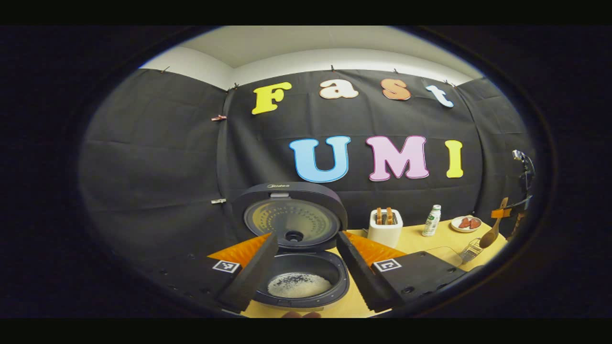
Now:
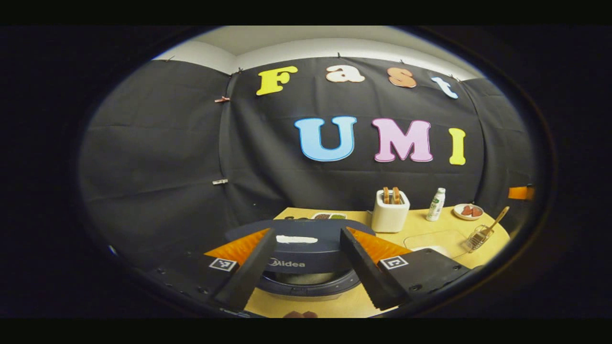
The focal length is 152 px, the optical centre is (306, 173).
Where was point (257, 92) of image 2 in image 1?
[252, 111]
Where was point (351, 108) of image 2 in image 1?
[344, 126]
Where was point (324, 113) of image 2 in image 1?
[318, 133]
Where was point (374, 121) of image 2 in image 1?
[368, 140]
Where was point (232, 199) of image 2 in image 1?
[230, 217]
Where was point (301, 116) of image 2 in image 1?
[296, 137]
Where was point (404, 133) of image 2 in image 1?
[399, 150]
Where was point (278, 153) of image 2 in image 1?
[274, 173]
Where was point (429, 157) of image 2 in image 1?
[425, 173]
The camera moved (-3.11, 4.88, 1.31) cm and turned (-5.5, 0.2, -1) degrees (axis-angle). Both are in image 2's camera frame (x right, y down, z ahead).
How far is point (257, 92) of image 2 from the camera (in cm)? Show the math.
In image 1: (252, 111)
Lens distortion: too large to triangulate
Depth by eye: about 84.8 cm
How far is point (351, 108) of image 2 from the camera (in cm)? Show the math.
In image 1: (344, 126)
Lens distortion: too large to triangulate
Depth by eye: about 75.5 cm
